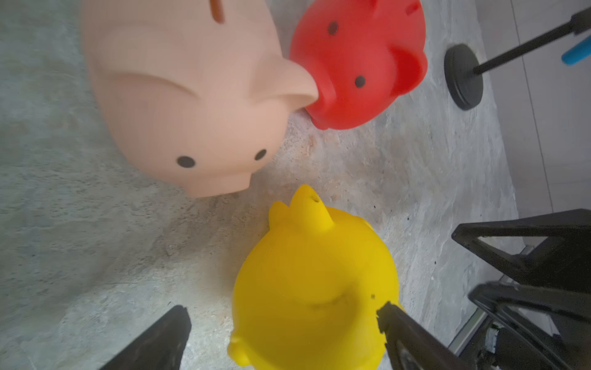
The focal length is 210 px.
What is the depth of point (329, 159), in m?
0.229
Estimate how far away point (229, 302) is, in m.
0.167
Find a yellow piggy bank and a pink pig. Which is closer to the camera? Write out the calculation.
Yellow piggy bank: pixel (317, 279), depth ≈ 10.6 cm
Pink pig: pixel (198, 88), depth ≈ 8.1 cm
Depths: 8.1 < 10.6
Answer: pink pig
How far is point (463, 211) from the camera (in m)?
0.371
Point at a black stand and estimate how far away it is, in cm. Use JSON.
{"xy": [464, 71], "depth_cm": 39.3}
